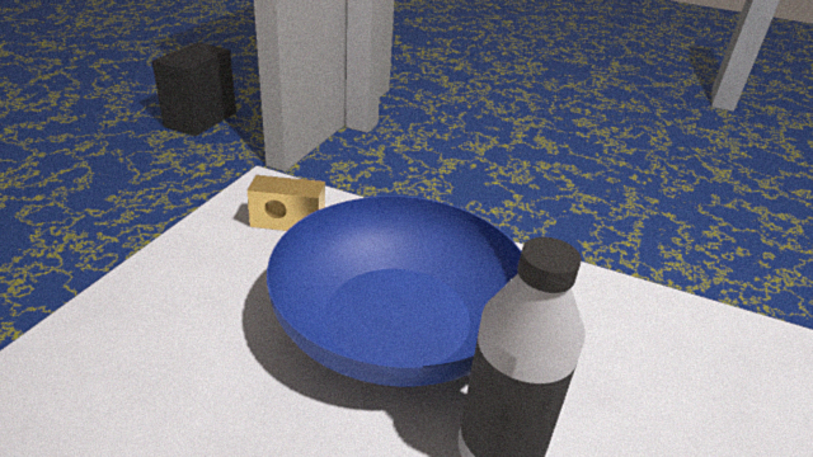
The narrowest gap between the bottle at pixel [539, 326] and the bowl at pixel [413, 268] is 0.005m.
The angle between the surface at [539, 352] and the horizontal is 64 deg.
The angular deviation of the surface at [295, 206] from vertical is 0 deg.
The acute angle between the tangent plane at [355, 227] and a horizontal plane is 55 deg.
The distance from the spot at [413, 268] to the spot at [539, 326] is 0.234m.
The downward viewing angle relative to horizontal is 35 deg.
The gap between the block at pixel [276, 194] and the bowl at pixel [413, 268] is 0.035m.
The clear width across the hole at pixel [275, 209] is 0.021m.
